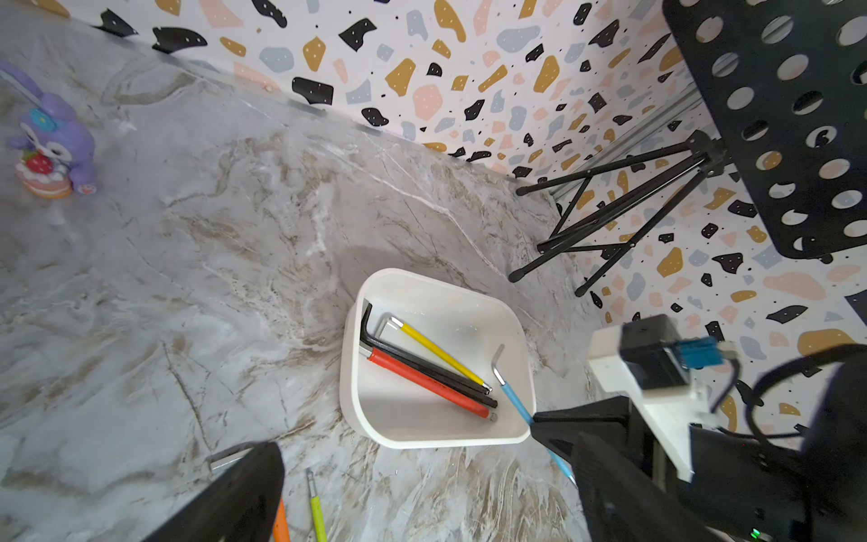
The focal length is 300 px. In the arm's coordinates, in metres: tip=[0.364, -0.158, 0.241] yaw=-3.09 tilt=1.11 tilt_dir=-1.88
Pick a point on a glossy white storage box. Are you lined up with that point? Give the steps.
Glossy white storage box: pixel (393, 411)
Spot straight below the gripper: (274, 465)
Gap right in the picture: about 0.107 m
Gap up in the picture: about 0.048 m
Picture right, in the arm's axes = (cos(yaw), sin(yaw)) = (cos(-3.09), sin(-3.09)) = (-0.999, -0.052)
Picture up, in the arm's axes = (-sin(yaw), cos(yaw)) = (0.052, -0.999)
Move = gap right * picture right + gap up * picture up = 0.107 * (-0.999, -0.052) + 0.048 * (0.052, -0.999) = (-0.104, -0.054) m
Goal = tip + move = (0.364, -0.158) + (-0.104, -0.054) = (0.260, -0.212) m
Length of the move = sqrt((-0.104)^2 + (-0.054)^2) = 0.117 m
Lined up (within 0.02 m)? 0.117 >= 0.02, so no
